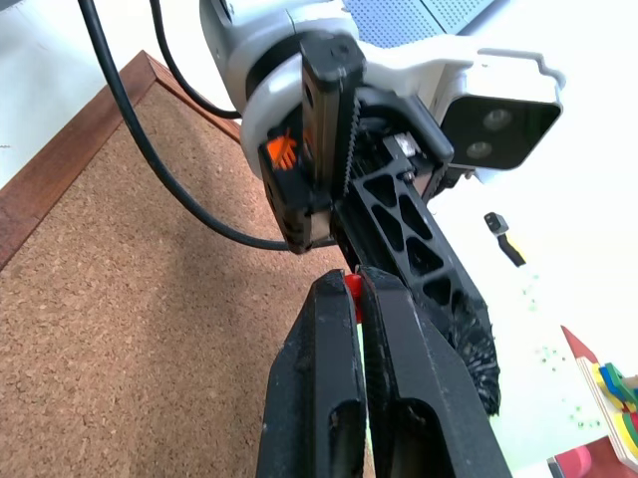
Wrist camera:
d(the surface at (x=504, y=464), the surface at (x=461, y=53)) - 11.8 cm.
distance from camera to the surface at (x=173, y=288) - 18.2 cm.
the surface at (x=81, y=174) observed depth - 17.5 cm.
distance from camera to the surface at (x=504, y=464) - 5.2 cm.
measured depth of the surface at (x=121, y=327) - 15.6 cm.
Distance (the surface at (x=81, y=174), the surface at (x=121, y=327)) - 7.3 cm.
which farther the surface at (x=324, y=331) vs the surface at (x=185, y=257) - The surface at (x=185, y=257).
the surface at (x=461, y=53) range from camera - 12.6 cm.
